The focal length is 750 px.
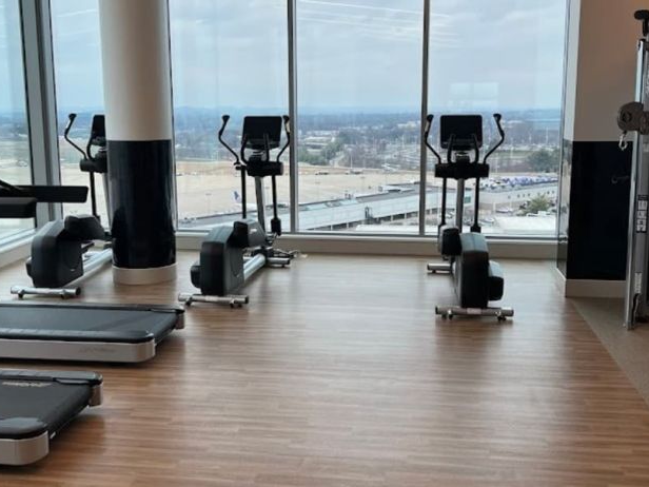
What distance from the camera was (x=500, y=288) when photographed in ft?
17.6

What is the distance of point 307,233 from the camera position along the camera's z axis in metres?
7.89

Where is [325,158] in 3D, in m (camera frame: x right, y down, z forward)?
(0.01, -0.88, 7.86)

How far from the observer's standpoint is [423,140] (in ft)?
24.2

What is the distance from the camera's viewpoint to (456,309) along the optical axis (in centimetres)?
535

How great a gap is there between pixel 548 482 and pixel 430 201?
4885 millimetres

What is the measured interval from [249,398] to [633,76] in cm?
391

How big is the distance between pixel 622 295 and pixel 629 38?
6.51 feet

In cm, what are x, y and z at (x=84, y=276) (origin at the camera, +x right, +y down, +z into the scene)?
(-211, 29, 663)

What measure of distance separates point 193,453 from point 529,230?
5179 millimetres

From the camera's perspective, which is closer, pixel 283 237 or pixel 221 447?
pixel 221 447

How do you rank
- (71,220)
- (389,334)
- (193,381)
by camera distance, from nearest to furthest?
1. (193,381)
2. (389,334)
3. (71,220)

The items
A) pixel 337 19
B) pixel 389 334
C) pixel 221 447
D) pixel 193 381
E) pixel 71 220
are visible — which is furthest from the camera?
pixel 337 19

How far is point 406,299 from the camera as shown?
5.85m

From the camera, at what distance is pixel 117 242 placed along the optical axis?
636 centimetres

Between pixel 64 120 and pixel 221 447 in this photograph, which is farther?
pixel 64 120

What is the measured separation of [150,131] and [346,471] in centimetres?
392

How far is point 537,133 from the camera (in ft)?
24.4

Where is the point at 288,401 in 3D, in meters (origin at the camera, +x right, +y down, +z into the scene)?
(-0.19, 0.81, 3.86)

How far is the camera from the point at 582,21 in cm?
572

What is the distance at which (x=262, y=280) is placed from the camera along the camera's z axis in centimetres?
649

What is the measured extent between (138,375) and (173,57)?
14.7 feet

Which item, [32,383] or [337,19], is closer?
[32,383]
